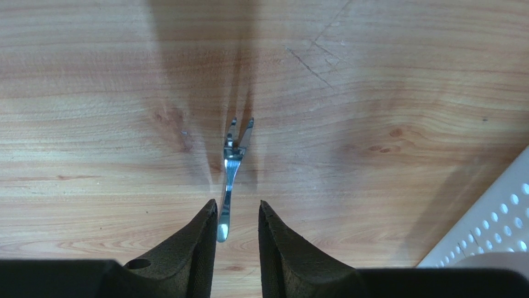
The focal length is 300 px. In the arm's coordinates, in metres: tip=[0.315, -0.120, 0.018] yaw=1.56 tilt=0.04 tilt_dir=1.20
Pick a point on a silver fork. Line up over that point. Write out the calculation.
Silver fork: pixel (233, 153)
Spot straight below the gripper: (237, 189)
Gap right in the image ~ -0.001 m
Gap up in the image ~ 0.029 m
Image right, in the arm's axes = (cos(yaw), sin(yaw)) = (cos(1.56), sin(1.56)) = (0.011, 1.000)
Image up, in the arm's axes = (-sin(yaw), cos(yaw)) = (-1.000, 0.011)
Move = gap right * image right + gap up * image up = -0.001 * (0.011, 1.000) + 0.029 * (-1.000, 0.011) = (-0.029, -0.001) m
Goal = tip + move = (0.315, -0.120) + (-0.029, -0.001) = (0.286, -0.121) m
Length of the move = sqrt((-0.029)**2 + (-0.001)**2) = 0.029 m
Already lined up (within 0.02 m)? 0.029 >= 0.02, so no
